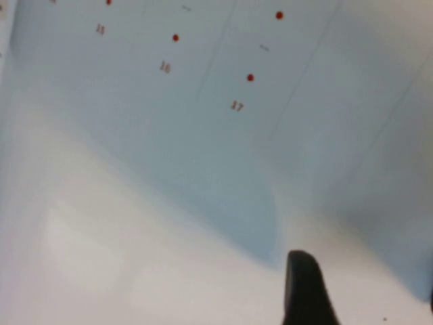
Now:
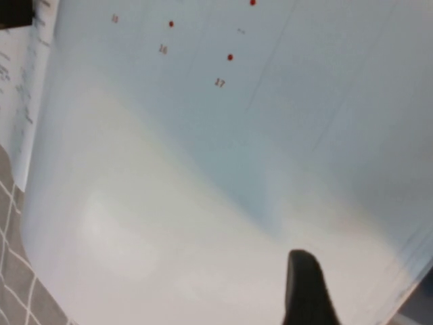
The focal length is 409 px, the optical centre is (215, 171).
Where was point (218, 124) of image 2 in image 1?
[232, 148]
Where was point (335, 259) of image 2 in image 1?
[376, 298]
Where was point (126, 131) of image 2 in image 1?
[112, 156]
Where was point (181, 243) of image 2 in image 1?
[186, 284]
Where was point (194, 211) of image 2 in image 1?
[202, 247]
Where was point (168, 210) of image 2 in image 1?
[168, 246]
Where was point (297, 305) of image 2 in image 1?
on the gripper
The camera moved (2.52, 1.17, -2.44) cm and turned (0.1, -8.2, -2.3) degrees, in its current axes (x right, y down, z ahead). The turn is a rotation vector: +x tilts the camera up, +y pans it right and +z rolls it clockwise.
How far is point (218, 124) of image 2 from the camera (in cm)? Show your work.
In image 1: (232, 148)
Lens distortion: small
Corrected for the turn = (232, 148) rotated by (-0.1, 8.2, 2.3) degrees = (292, 150)
Disparity in x = 292 − 218 = 74 px
Pixels from centre = 292 − 215 = 77 px
Depth = (focal length × move right − pixels from centre × move ahead) / disparity = (409 × 2.52 − 77 × (-2.44)) / 74 = (1030.68 − (-187.88)) / 74 = 1218.56 / 74 = 16.5 cm
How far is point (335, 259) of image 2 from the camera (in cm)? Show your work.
In image 1: (376, 298)
Lens distortion: small
Corrected for the turn = (376, 298) rotated by (-0.1, 8.2, 2.3) degrees = (442, 316)
Disparity in x = 442 − 335 = 107 px
Pixels from centre = 442 − 215 = 227 px
Depth = (focal length × move right − pixels from centre × move ahead) / disparity = (409 × 2.52 − 227 × (-2.44)) / 107 = (1030.68 − (-553.88)) / 107 = 1584.56 / 107 = 14.8 cm
